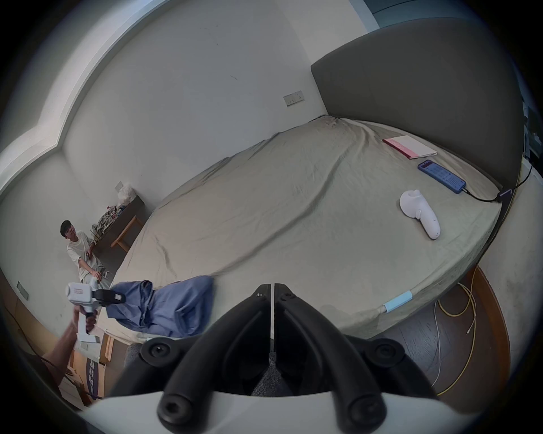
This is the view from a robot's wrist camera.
Find the real distance, not the image one, between the spot at pixel (194, 89) and the spot at pixel (317, 233). -> ~153.0 cm
the depth at the spot at pixel (173, 138)? -> ~123.1 cm
Work out whether the spot at pixel (394, 180) or the spot at pixel (286, 117) is the more distant one. -> the spot at pixel (286, 117)
How far back from the lens is the spot at pixel (194, 89)? -> ~100.3 cm
What's the camera's distance to the spot at pixel (168, 153)? -> ~131.0 cm
Is the spot at pixel (185, 110) at a shallower depth than the spot at pixel (317, 233)? (yes/no) -> no
